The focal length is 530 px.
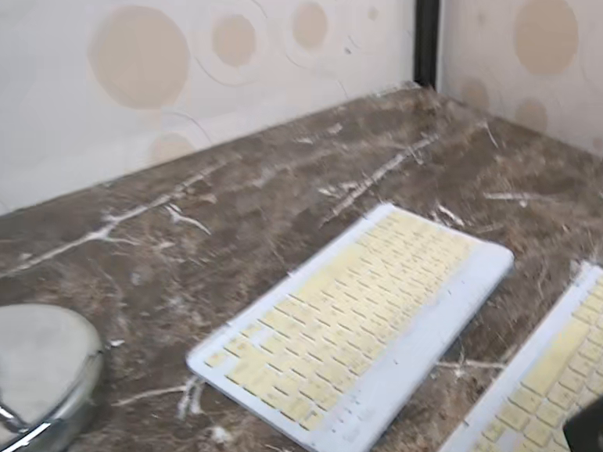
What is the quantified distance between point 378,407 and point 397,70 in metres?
0.643

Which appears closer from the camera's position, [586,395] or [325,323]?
[586,395]

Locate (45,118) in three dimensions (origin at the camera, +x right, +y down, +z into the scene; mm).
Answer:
(-251, -102, 631)

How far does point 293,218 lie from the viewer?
1.772ft

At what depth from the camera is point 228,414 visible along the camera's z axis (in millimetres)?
359

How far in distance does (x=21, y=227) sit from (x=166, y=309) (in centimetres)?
20.5

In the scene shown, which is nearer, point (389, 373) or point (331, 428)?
point (331, 428)

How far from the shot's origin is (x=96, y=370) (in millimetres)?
387

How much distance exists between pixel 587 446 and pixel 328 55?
69.0cm

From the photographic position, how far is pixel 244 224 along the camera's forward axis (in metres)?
0.542

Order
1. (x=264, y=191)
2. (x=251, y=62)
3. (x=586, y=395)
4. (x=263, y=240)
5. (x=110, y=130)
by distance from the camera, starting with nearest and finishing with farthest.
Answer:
1. (x=586, y=395)
2. (x=263, y=240)
3. (x=264, y=191)
4. (x=110, y=130)
5. (x=251, y=62)

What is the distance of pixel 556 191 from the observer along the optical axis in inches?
20.84

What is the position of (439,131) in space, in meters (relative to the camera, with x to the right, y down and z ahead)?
(0.183, -0.116, 0.672)

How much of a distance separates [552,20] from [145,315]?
0.603m

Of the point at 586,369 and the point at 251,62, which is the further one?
the point at 251,62

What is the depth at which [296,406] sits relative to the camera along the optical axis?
34.9 centimetres

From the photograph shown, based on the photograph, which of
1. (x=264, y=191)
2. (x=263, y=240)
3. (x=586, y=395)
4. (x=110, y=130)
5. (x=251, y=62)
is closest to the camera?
(x=586, y=395)

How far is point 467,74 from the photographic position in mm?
828

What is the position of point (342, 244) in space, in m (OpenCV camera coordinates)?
(0.041, 0.016, 0.487)

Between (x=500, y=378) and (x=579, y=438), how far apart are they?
17.6cm

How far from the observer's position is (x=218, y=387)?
375mm

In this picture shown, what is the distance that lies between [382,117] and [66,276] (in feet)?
1.356

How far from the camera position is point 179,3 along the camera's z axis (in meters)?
0.656
